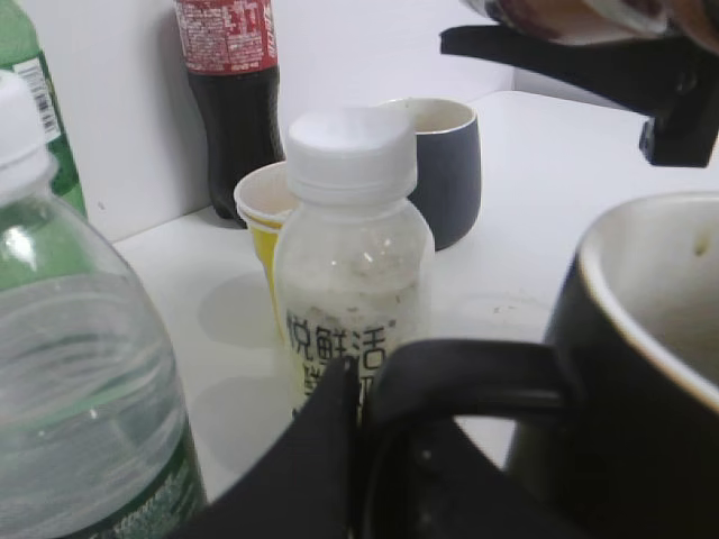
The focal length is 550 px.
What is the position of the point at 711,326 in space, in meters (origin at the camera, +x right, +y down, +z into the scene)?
(0.073, 0.016, 0.115)

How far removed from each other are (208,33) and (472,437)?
11.08 inches

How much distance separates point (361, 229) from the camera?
165mm

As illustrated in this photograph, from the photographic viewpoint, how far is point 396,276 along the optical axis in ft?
0.55

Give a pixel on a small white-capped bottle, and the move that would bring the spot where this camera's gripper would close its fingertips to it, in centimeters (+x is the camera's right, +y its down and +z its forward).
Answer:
(354,258), offset (-0.4, -2.9, 4.5)

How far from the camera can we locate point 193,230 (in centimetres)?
41.5

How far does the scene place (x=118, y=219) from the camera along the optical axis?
0.40 metres

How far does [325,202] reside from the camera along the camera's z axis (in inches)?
6.30

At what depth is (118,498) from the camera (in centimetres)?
13.3

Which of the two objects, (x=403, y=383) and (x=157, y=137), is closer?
(x=403, y=383)

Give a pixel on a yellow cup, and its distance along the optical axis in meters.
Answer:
(261, 201), 0.276 meters

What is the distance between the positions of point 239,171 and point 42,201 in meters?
0.29

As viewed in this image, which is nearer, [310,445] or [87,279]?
[310,445]

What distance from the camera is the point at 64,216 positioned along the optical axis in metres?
0.12

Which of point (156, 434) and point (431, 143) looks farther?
point (431, 143)

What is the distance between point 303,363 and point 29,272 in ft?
0.30

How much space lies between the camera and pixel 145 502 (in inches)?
5.49

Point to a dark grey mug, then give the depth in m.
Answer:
(449, 163), 0.345 m

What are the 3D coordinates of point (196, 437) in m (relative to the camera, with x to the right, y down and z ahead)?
(-0.073, 0.084, 0.249)

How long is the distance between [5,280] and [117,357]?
2.9 cm
